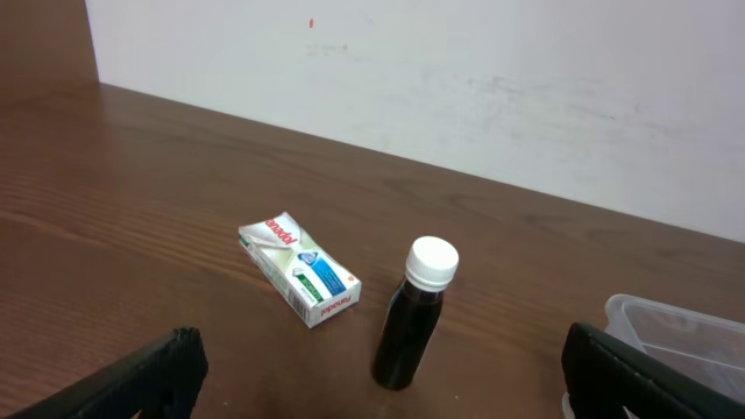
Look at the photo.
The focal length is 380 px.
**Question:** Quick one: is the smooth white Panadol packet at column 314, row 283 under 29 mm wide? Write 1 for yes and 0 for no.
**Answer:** 0

